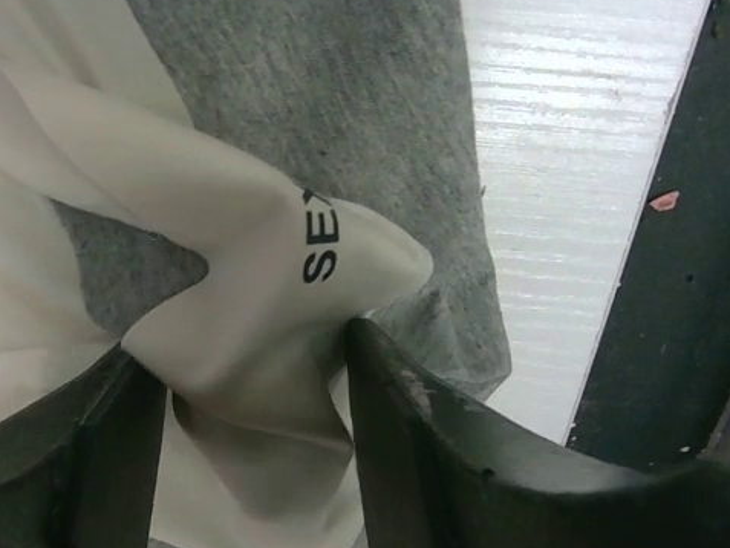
- Let me know the depth of point 392,348.
- 122 millimeters
- Calculate the distance from point 694,39 to point 642,309.
- 61 millimeters
- Who's farther from the camera here, point 224,507 or point 265,86?
- point 224,507
